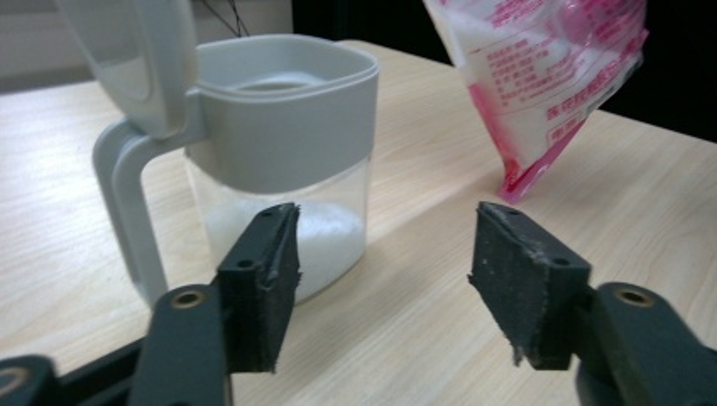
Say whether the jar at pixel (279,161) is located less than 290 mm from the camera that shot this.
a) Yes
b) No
a
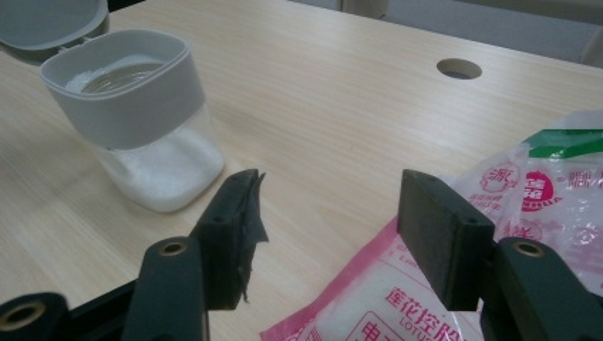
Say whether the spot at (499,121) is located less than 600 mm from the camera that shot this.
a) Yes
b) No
a
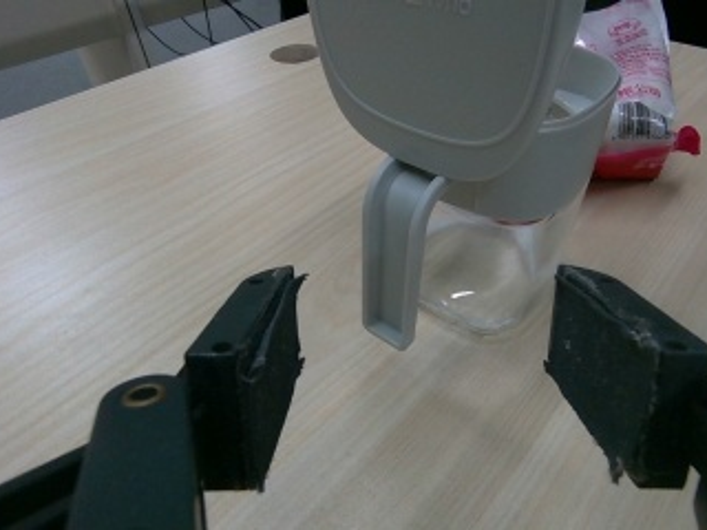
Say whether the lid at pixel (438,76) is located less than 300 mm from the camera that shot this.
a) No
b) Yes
b
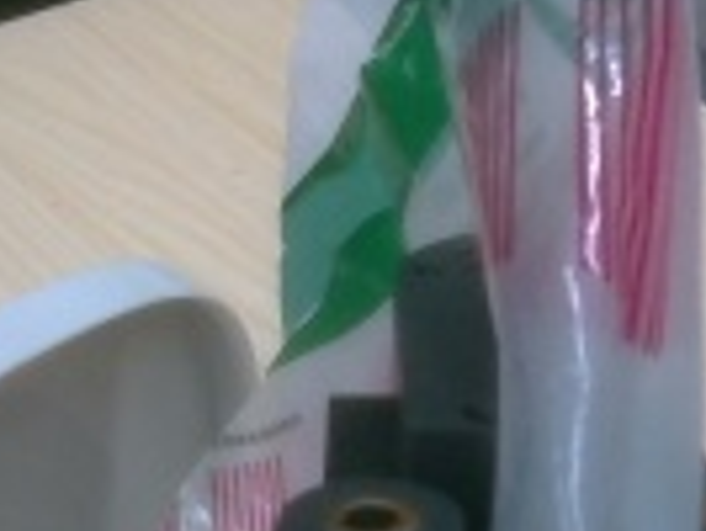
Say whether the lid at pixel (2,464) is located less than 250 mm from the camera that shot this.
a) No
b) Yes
b
